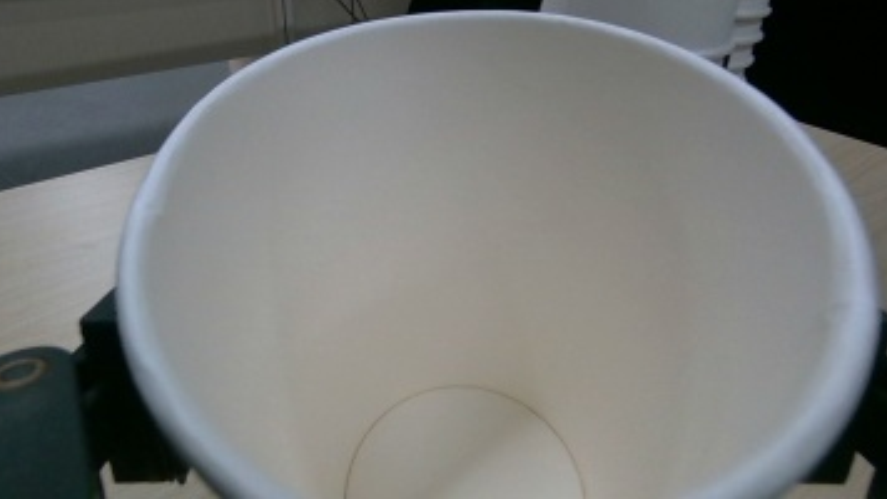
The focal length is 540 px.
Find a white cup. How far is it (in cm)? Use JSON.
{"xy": [499, 278], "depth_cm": 12.9}
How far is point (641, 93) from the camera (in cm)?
9.1
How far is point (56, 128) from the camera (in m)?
1.812
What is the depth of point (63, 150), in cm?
170.9
